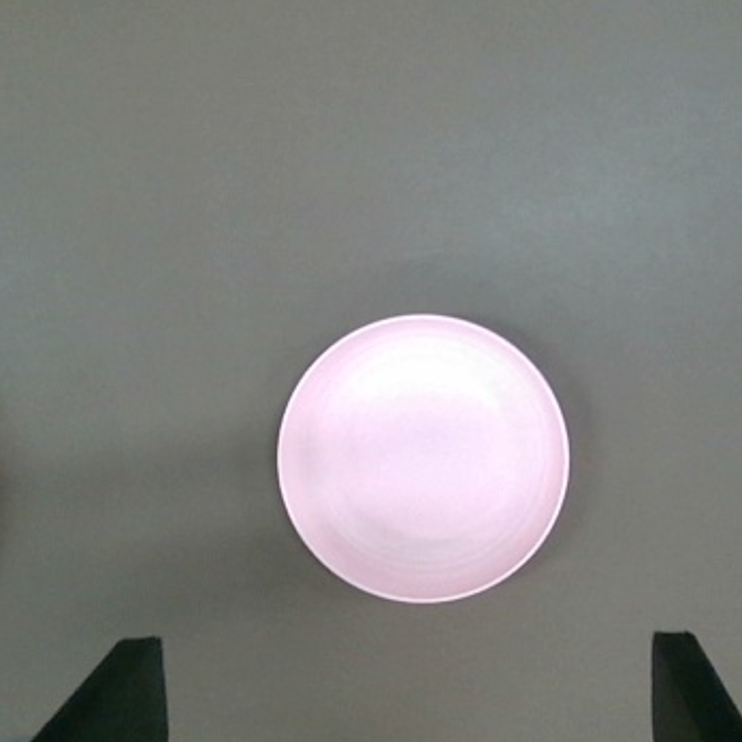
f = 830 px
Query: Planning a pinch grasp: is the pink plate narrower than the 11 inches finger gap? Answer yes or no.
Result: Yes
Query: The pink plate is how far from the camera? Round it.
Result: 23 inches
